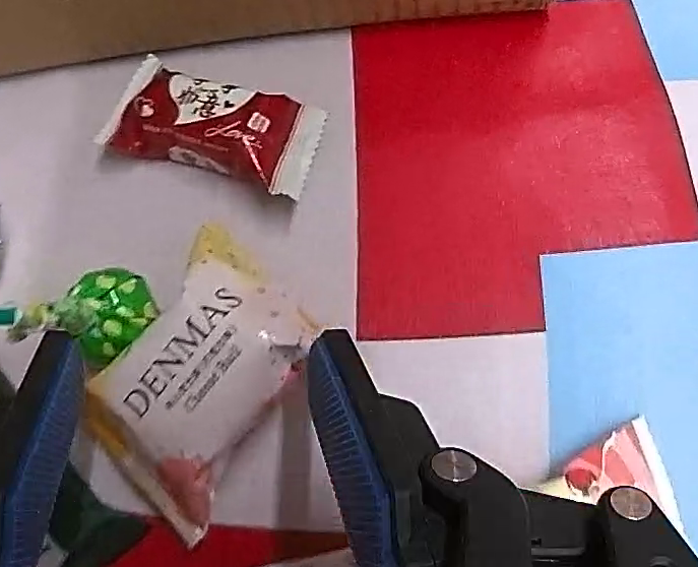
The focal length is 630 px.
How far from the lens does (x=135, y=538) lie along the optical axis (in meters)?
0.14

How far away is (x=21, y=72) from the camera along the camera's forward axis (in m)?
0.19

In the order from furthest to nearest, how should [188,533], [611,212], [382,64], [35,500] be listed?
[382,64]
[611,212]
[188,533]
[35,500]

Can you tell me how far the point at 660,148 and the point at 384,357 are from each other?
0.10 metres

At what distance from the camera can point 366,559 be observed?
0.266ft

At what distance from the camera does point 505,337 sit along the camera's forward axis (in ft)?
0.48

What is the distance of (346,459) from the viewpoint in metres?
0.09

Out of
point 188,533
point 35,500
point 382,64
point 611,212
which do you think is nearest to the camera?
point 35,500

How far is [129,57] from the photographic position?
7.40 inches

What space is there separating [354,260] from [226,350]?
1.79 inches

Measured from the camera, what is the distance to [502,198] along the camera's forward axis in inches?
6.24

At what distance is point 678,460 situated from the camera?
0.431 feet

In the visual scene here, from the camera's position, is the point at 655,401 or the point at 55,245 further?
the point at 55,245

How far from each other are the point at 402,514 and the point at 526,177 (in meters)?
0.11

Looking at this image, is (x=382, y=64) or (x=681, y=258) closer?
(x=681, y=258)

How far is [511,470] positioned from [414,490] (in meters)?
0.06

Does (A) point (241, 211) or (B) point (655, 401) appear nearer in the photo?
(B) point (655, 401)

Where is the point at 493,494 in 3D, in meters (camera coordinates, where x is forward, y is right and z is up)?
(0.080, 0.020, -0.028)

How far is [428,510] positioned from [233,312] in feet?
0.21

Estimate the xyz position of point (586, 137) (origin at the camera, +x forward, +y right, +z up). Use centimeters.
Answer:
(16.1, 6.7, 3.7)

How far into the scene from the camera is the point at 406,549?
0.07 metres

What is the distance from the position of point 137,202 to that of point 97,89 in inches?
1.91

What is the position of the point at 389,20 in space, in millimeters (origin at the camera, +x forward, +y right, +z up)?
(175, 14, 76)
